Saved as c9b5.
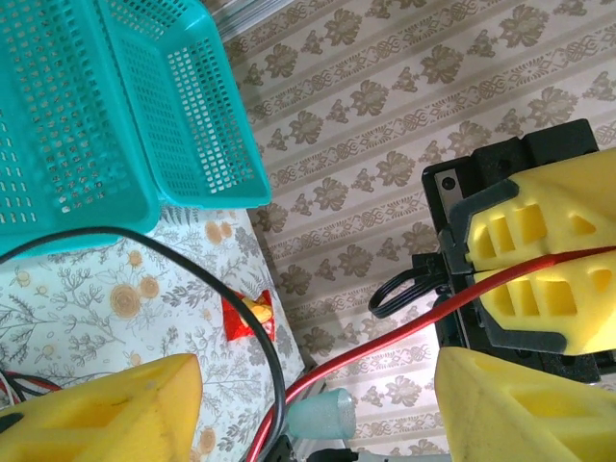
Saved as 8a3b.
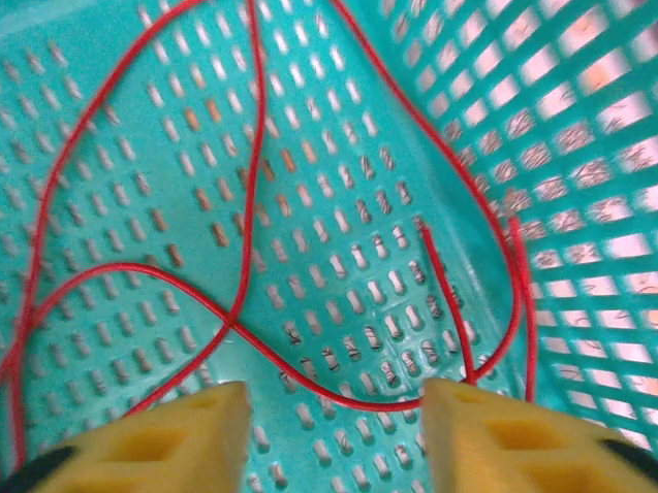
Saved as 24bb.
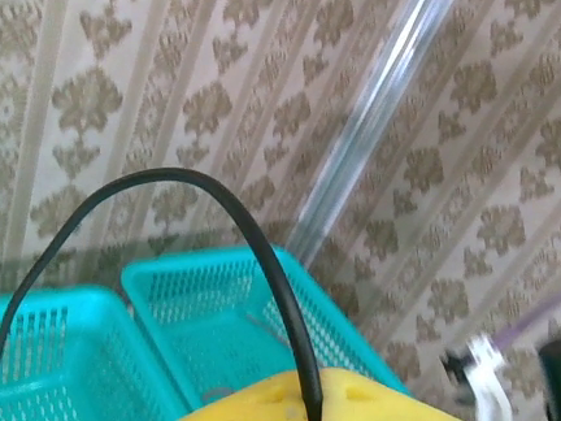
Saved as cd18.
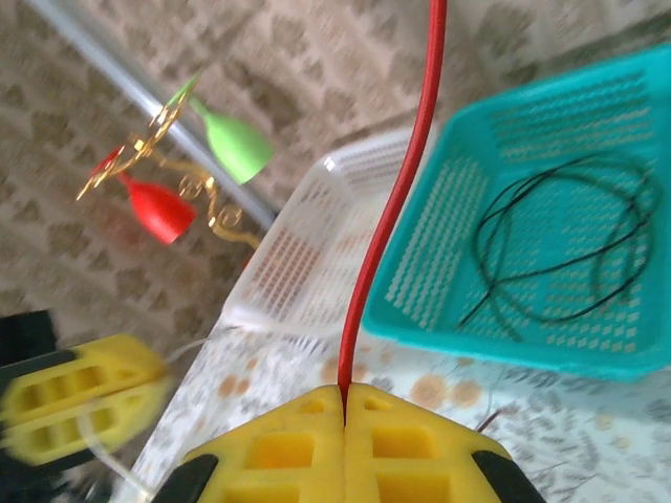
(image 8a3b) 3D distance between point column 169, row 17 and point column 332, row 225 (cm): 10
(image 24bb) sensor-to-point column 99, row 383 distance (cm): 55
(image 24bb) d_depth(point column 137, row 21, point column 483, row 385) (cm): 11
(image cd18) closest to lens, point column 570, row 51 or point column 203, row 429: point column 570, row 51
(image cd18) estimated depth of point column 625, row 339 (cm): 35
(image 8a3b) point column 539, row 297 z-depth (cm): 14
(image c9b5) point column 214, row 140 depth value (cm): 62
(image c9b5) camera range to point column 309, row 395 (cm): 73
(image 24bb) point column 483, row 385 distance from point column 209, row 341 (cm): 42
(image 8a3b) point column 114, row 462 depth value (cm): 6
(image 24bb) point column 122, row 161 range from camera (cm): 57
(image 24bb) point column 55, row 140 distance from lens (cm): 50
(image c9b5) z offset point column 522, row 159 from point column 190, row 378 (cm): 7
